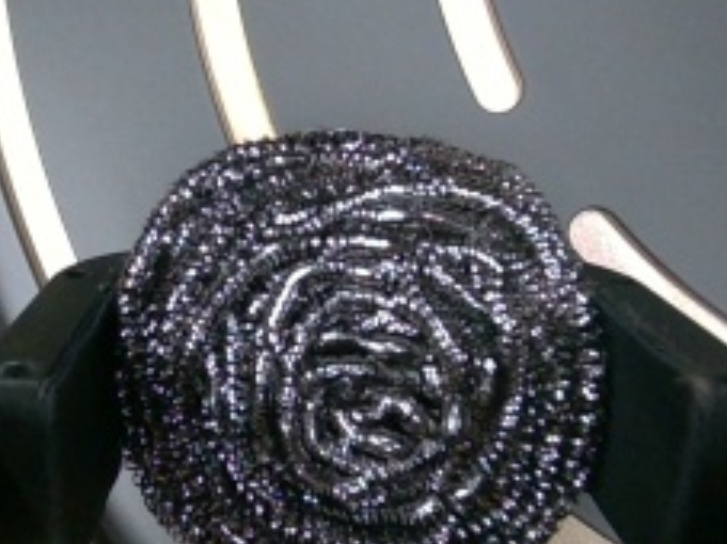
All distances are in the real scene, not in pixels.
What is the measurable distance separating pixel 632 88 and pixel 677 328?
5.5 cm

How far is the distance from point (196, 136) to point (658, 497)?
0.280 ft

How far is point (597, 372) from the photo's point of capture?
74 mm

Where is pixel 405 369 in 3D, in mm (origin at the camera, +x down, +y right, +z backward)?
(9, 4, -64)

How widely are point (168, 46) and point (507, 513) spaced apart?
90 mm

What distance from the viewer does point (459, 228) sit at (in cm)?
6.7

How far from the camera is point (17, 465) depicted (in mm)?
62

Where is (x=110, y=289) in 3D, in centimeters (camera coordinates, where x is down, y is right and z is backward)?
(0.2, -3.1, -8.2)

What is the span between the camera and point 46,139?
11.6 centimetres

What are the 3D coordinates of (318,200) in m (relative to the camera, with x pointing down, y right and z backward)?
(-0.007, -0.005, -0.068)

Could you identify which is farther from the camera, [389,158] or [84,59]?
[84,59]

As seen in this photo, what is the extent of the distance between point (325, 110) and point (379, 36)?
15 mm

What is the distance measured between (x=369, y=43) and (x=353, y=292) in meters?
0.067

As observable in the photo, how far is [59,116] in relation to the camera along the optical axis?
4.55 inches

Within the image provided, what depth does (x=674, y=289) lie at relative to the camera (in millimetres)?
122

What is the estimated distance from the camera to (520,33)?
0.118 m

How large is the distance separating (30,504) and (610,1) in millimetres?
112

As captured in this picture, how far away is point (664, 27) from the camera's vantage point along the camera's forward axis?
0.119 m

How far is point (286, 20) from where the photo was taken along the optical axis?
11.6 centimetres

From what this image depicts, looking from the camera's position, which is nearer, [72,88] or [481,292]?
[481,292]

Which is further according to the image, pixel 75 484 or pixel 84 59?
pixel 84 59
